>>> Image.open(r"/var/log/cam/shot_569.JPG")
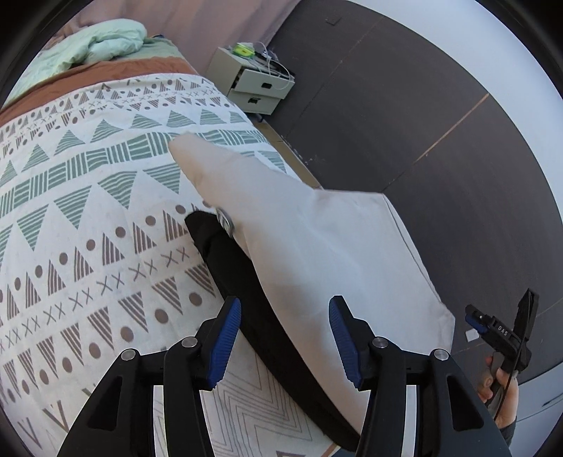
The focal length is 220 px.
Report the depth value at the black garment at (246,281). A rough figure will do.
0.19 meters

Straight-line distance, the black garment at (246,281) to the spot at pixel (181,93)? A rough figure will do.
0.54 meters

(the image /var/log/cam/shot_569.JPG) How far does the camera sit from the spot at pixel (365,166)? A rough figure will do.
1.13 meters

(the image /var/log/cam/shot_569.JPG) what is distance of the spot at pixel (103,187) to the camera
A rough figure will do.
0.23 meters

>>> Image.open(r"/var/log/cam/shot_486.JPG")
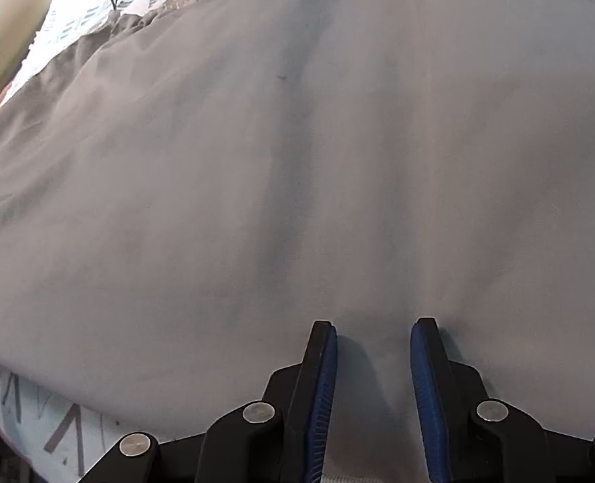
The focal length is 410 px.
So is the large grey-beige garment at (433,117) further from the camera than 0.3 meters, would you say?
No

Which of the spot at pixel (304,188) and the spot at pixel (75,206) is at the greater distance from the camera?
The spot at pixel (75,206)

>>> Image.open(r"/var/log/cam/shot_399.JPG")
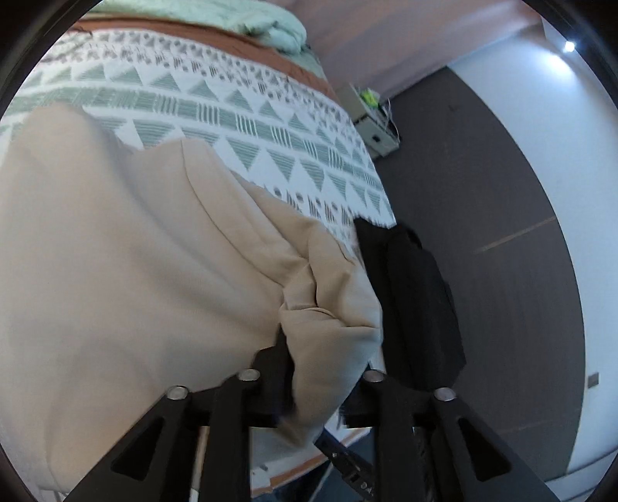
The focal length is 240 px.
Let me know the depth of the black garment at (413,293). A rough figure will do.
0.38 meters

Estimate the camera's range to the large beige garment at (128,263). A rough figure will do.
0.16 meters

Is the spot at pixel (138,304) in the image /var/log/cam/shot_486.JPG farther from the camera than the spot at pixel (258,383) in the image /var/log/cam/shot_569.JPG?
No

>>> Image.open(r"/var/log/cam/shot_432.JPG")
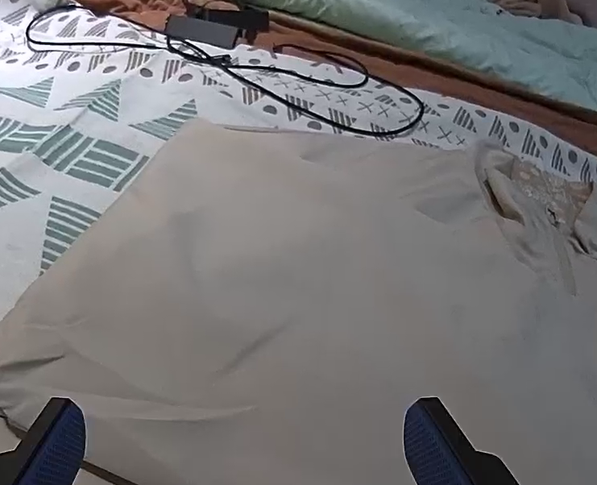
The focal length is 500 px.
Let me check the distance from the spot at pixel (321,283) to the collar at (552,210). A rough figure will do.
0.29 meters

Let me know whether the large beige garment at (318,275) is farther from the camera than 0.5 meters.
No

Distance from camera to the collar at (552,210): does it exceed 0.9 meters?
No

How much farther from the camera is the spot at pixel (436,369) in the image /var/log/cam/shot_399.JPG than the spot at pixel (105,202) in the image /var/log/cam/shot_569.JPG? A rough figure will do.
0.13 meters

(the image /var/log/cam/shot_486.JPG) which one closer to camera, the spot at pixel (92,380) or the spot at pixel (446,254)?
The spot at pixel (446,254)

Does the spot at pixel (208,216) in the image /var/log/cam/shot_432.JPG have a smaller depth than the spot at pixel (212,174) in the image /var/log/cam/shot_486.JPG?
No

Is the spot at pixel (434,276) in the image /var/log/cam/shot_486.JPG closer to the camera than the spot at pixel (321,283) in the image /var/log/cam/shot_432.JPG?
Yes

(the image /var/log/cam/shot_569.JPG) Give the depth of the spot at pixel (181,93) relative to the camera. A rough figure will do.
0.42 meters

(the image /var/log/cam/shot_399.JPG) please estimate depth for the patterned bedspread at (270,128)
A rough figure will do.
0.43 meters

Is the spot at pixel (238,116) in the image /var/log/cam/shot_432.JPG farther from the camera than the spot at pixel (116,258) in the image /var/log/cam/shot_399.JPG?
Yes

